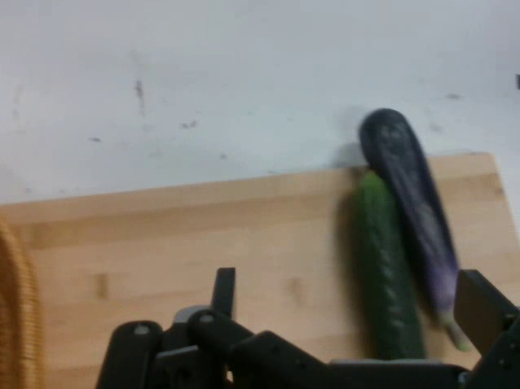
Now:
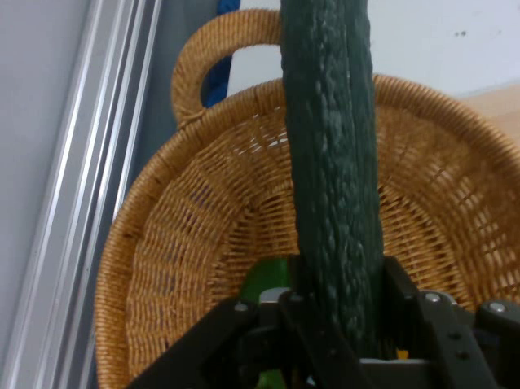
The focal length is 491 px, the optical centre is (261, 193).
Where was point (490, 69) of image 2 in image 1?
[103, 177]
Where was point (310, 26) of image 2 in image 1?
out of view
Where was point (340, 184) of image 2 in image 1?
out of view
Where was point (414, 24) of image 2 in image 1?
[57, 125]
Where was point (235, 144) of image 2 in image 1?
out of view
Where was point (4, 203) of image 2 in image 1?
out of view
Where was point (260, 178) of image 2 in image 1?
out of view
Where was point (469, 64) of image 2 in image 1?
[89, 170]
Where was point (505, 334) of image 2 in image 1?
out of view
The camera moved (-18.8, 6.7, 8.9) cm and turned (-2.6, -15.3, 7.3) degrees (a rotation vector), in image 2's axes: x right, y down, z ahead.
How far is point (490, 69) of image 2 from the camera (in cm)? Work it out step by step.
Same point in image 1: (103, 177)
Lens distortion: small
Without the rotation = (103, 177) rotated by (2.6, 15.3, -7.3) degrees = (237, 167)
Disparity in x = 237 − 490 = -253 px
Pixels from centre = 237 − 261 = -24 px
Depth = (focal length × move right − pixels from centre × move ahead) / disparity = (491 × (-18.8) − (-24) × 8.9) / (-253) = (-9230.8 − (-213.6)) / (-253) = -9017.2 / (-253) = 35.6 cm
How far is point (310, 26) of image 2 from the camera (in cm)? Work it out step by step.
Same point in image 1: out of view, so can't triangulate
Depth ≈ 15.9 cm
